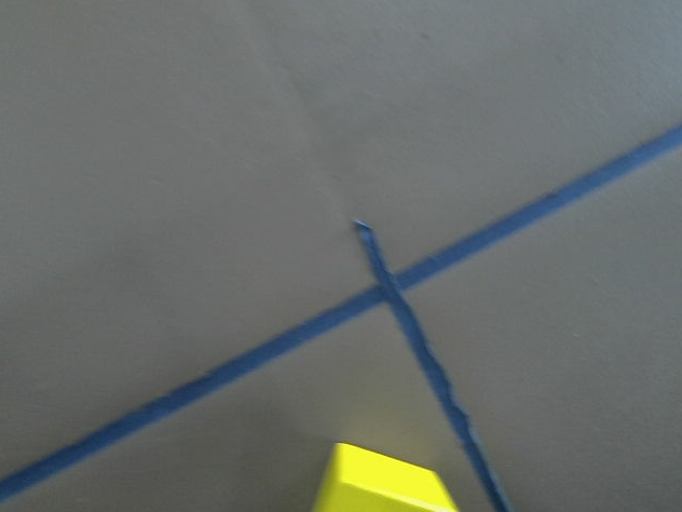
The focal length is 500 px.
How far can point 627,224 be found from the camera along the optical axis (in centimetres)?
23.8

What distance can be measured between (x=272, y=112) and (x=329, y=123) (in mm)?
27

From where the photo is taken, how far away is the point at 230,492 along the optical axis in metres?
0.224

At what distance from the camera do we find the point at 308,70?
0.769 ft

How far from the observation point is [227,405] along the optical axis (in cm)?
22.7

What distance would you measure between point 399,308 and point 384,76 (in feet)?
0.357

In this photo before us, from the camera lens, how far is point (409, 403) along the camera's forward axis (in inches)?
9.04

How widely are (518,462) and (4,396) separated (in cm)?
23.2

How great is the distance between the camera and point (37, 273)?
22.4cm

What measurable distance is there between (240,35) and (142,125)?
0.062m

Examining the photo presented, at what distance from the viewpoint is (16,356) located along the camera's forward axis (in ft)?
0.728

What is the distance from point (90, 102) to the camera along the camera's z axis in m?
0.230

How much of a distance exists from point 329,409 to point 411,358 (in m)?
0.044

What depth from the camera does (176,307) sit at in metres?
0.229

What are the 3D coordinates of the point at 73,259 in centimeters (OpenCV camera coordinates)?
(-12.1, 0.2, 22.7)

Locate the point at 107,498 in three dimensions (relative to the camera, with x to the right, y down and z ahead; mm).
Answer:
(-104, 108, 222)

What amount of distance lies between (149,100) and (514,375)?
0.210 meters

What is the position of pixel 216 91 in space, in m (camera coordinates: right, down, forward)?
(-0.058, -0.076, 0.232)
